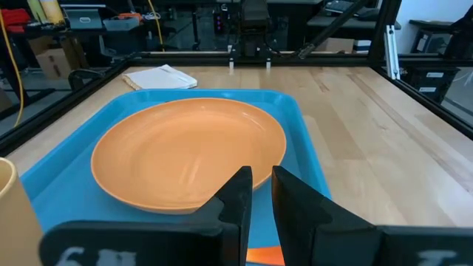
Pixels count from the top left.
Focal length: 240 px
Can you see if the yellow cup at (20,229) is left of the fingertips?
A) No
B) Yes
B)
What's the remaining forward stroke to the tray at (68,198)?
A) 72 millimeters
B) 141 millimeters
B)
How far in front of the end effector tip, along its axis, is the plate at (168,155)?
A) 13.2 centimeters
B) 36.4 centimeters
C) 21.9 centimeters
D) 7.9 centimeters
C)
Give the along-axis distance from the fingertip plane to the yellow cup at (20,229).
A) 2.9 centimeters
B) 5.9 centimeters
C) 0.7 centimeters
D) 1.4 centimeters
A)
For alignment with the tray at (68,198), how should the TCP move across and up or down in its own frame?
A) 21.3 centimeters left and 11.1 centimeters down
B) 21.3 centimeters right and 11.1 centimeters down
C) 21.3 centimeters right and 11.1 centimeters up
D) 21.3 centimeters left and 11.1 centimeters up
A)
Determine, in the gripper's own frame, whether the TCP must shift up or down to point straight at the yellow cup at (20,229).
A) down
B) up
A)
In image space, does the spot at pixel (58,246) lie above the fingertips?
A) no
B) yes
A)
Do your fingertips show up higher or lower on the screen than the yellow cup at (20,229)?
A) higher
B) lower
A)
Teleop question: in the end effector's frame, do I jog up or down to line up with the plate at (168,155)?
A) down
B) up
A)
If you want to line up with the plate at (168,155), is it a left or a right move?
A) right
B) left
B)
